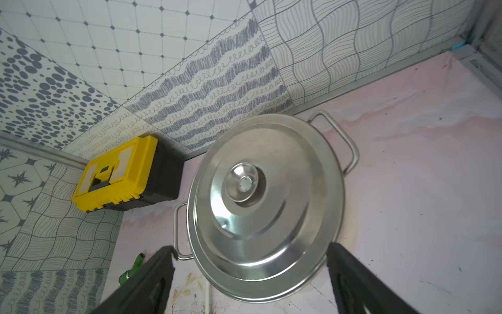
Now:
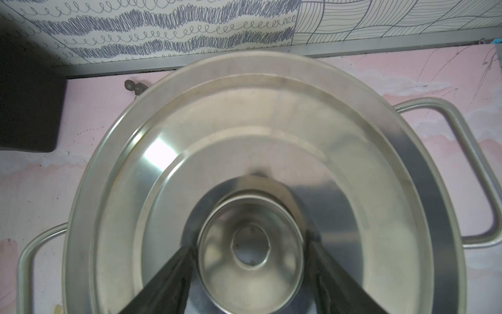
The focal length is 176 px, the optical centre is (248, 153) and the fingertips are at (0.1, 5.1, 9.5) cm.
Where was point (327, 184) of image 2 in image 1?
[270, 154]
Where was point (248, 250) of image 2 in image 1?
[244, 186]
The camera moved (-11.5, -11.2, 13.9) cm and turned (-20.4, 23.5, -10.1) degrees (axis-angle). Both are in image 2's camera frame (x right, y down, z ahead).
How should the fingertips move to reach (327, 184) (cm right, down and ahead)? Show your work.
Match in image 1: (270, 154)
Lens distortion: small
With the camera's turn undone = (270, 154) rotated by (20.4, -23.5, 10.1) degrees = (200, 84)
Parallax in x = 200 - 327 = -127 px
Pixels from centre = 200 - 248 = -48 px
Depth = (focal length * move right - pixels from centre * move ahead) / parallax = (176 * (-11.5) - (-48) * 13.9) / (-127) = (-2024 - (-667.2)) / (-127) = -1356.8 / (-127) = 10.7 cm
Right of the camera = (x - centre x) * depth / focal length = (327 - 248) * 10.7 / 176 = 4.8 cm
Down from the camera = (y - centre y) * depth / focal length = (184 - 153) * 10.7 / 176 = 1.9 cm
Offset = (right, down, depth) - fingertips = (4.8, 1.9, 10.7) - (0.1, 5.1, 9.5) = (4.7, -3.2, 1.2) cm
Between the fingers? no
